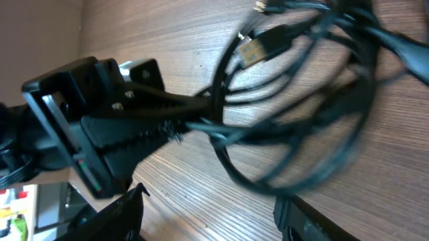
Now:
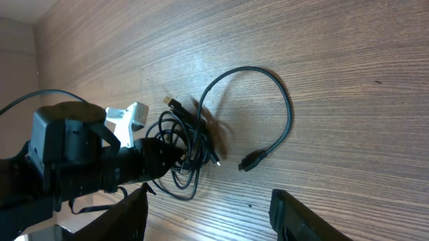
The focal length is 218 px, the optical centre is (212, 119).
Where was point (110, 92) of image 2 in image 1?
hidden
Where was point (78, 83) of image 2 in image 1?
[119, 48]
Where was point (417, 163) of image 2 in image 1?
out of view
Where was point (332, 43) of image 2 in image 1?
out of view
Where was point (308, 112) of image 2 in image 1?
[406, 163]
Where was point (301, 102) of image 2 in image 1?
[401, 147]
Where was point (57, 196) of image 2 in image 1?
moved
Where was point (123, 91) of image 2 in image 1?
[169, 71]
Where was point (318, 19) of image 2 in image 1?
out of view
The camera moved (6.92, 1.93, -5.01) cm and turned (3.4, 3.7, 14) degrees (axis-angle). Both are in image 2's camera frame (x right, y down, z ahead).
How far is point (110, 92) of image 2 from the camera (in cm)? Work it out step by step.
In image 1: hidden, so can't triangulate
Depth ≈ 55.2 cm
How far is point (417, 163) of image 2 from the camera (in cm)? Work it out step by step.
In image 1: out of view, so can't triangulate
Depth ≈ 22.8 cm
